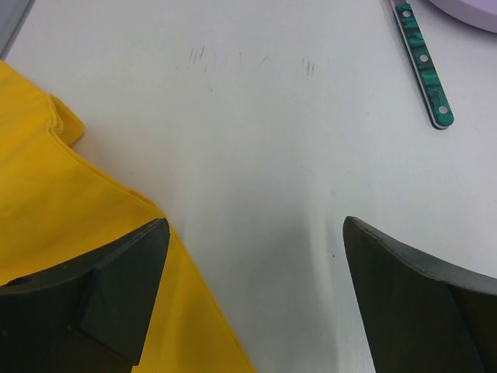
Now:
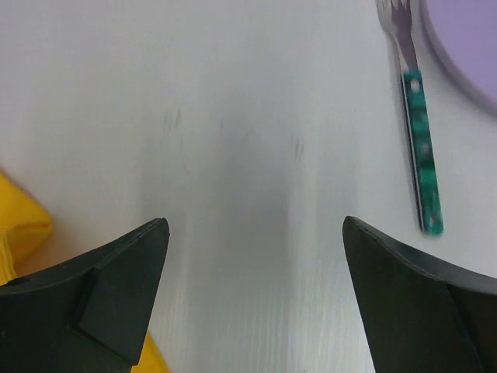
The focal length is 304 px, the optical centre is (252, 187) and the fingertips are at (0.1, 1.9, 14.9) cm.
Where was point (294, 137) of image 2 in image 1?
[305, 59]
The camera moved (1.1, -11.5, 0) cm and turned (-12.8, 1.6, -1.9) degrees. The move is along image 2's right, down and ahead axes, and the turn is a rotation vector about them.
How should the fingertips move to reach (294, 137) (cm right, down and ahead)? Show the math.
In image 1: (305, 59)
Lens distortion: small
Corrected for the turn = (305, 59) rotated by (12.8, -1.6, 1.9) degrees = (309, -28)
Shift in y = -28 − 137 = -165 px
Pixels from centre = -28 − 187 = -215 px
Depth = (focal length × move down − pixels from centre × move ahead) / shift = (304 × (-11.5) − (-215) × 0) / (-165) = (-3496 − 0) / (-165) = -3496 / (-165) = 21.2 cm
Right of the camera = (x − centre x) × depth / focal length = (294 − 252) × 21.2 / 304 = 2.9 cm
Down from the camera = (y − centre y) × depth / focal length = (137 − 187) × 21.2 / 304 = -3.5 cm
Offset = (right, down, depth) − fingertips = (2.9, -3.5, 21.2) − (0.1, 1.9, 14.9) = (2.8, -5.4, 6.3) cm
If I closed now, would that point be between the fingertips? no
